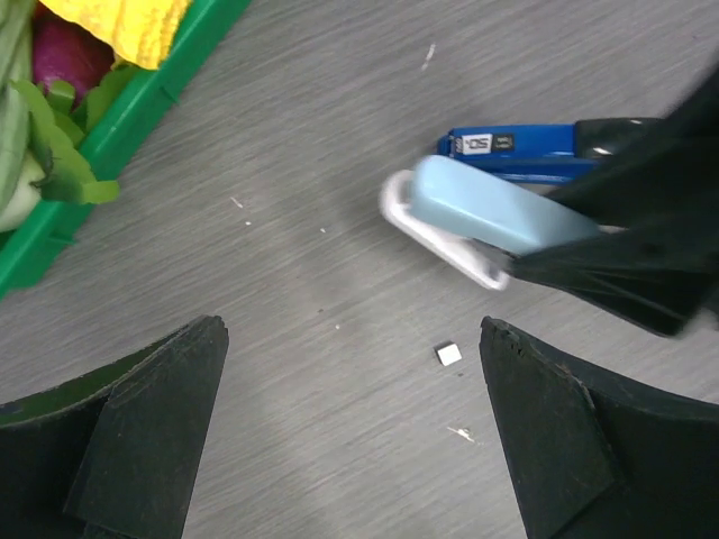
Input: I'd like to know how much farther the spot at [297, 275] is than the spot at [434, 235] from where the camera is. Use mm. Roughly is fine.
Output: about 99 millimetres
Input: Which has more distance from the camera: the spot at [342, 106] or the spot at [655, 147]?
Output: the spot at [342, 106]
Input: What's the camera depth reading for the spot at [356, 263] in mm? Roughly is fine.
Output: about 333 millimetres
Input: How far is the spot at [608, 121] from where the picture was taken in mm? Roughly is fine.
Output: about 288 millimetres
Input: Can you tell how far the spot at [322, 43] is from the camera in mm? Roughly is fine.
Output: about 336 millimetres
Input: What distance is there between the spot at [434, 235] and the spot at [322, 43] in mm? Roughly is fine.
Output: about 200 millimetres
